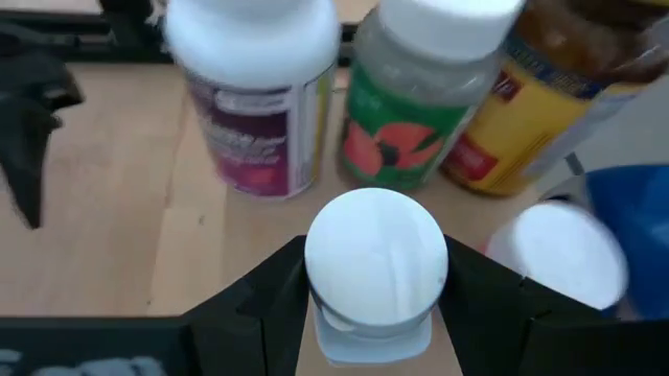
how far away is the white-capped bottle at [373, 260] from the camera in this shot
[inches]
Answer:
3.5 inches
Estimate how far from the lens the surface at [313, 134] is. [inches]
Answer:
6.0 inches
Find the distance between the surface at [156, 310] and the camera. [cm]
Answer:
28.9 centimetres
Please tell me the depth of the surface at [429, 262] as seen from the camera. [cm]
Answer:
8.8 centimetres
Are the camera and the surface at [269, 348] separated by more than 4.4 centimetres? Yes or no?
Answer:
yes
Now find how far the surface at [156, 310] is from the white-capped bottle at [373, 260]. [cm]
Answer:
27.4 centimetres
